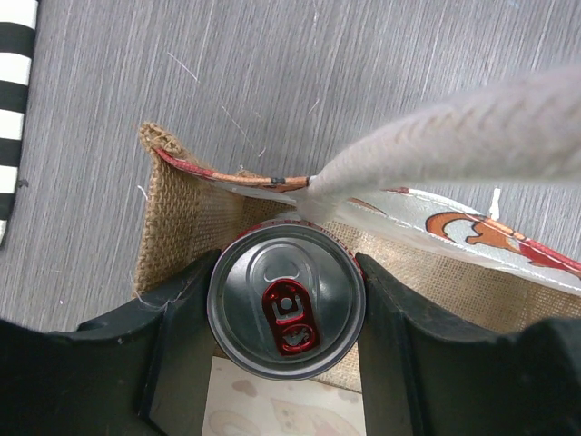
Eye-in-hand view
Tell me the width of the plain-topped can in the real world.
0.050 m
